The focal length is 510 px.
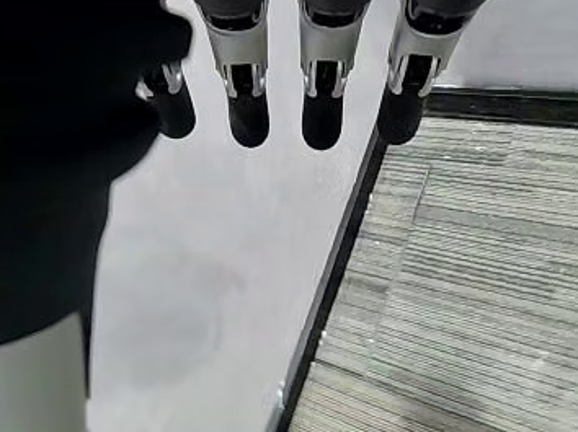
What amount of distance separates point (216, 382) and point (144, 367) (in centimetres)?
10.6

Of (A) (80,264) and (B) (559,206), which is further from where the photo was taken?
(B) (559,206)

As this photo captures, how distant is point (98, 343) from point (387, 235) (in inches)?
16.62

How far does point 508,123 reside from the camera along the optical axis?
682mm

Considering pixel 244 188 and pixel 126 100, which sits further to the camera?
pixel 244 188

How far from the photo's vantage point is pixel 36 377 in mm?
63

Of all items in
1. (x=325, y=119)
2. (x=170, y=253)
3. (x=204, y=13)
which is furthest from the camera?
(x=170, y=253)

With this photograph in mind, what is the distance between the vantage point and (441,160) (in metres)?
0.697

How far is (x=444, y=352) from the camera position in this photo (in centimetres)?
60.1

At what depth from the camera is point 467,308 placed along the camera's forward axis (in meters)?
0.612

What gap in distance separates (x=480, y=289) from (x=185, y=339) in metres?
0.366

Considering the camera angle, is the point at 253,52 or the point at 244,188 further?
the point at 244,188

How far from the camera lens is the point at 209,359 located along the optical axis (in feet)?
1.548

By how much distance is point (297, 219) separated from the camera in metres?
0.566

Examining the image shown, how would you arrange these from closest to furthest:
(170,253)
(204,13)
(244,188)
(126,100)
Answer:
(126,100), (204,13), (170,253), (244,188)

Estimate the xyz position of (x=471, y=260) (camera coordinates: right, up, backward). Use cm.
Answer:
(22.4, -5.5, -63.5)

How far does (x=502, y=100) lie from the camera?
67.9 cm

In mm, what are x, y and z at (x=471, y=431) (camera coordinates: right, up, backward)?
(200, -238, -557)

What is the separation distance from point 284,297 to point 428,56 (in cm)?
44.5

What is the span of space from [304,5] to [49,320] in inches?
4.34

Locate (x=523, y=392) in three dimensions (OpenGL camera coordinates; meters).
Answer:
(0.255, -0.193, -0.555)

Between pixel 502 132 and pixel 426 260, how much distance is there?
0.196m

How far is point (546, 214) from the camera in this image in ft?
2.050
